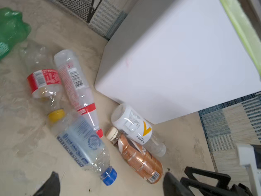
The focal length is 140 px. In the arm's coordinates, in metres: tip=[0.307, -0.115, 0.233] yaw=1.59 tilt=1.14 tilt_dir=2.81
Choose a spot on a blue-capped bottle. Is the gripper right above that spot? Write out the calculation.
Blue-capped bottle: pixel (84, 149)
Going straight down, the gripper lands at: (39, 187)
Gap right in the image: about 0.051 m
Gap up in the image: about 0.056 m
Image right, in the arm's axes = (cos(yaw), sin(yaw)) = (cos(1.59), sin(1.59)) = (-0.019, 1.000)
Image up, in the arm's axes = (-sin(yaw), cos(yaw)) = (-1.000, -0.019)
Move = gap right * image right + gap up * image up = 0.051 * (-0.019, 1.000) + 0.056 * (-1.000, -0.019) = (-0.057, 0.050) m
Target = tip + move = (0.307, -0.115) + (-0.057, 0.050) = (0.250, -0.065) m
Distance to move = sqrt((-0.057)^2 + 0.050^2) = 0.076 m
Lined up (within 0.02 m)? 0.076 >= 0.02, so no
